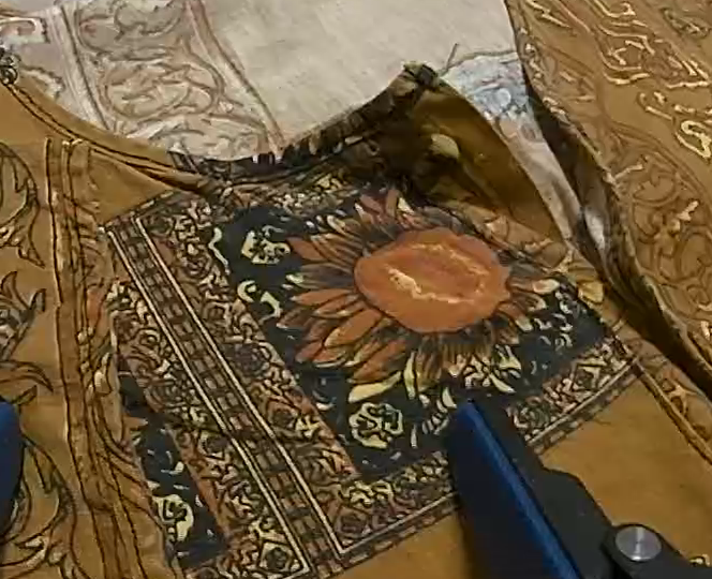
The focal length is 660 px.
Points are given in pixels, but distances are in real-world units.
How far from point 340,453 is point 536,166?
8.9cm

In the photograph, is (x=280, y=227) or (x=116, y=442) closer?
(x=116, y=442)

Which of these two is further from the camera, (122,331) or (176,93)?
(176,93)

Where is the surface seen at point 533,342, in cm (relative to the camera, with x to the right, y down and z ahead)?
(3.7, 1.1, 13.3)

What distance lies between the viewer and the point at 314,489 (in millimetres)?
113

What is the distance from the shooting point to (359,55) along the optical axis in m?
0.183

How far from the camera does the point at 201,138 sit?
0.157 m

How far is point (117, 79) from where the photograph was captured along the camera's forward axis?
0.161m

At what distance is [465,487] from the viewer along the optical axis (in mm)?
109

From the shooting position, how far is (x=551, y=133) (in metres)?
0.172

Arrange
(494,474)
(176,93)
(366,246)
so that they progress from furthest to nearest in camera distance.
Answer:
(176,93), (366,246), (494,474)

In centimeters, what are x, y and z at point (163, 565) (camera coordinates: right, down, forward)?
(-3.0, 4.6, 10.0)

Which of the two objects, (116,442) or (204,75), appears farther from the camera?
(204,75)

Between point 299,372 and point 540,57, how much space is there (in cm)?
13.2

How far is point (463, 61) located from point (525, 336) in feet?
0.304

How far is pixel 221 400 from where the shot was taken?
11.9cm

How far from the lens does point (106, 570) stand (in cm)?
9.7

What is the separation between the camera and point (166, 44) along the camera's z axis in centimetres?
16.9

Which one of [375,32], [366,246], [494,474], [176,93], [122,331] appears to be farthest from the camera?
[375,32]

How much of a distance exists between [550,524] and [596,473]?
4.4 cm

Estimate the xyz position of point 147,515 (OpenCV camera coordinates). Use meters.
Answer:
(-0.034, 0.039, 0.104)

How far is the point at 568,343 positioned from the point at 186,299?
0.079m

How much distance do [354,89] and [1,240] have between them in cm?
9.9
